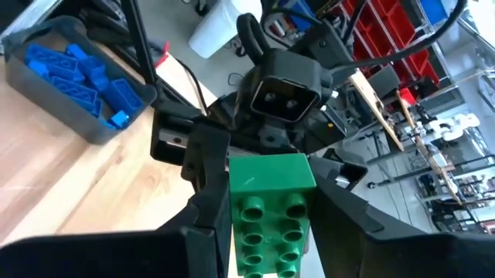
<question>which is nearer, the green block at (x=272, y=180) or the blue block at (x=122, y=100)</question>
<answer>The green block</answer>
<question>The green block at (x=272, y=180) to the small blue brick at (x=74, y=51), how far? Use centimeters.</question>
<answer>~51.3 centimeters</answer>
<question>Give me the depth of the small blue brick at (x=74, y=51). Use centimeters.</question>
<answer>~44.7 centimeters</answer>
<question>Compared to 10 centimeters, is the blue block at (x=122, y=100) wider? (Y/N)</question>
<answer>N</answer>
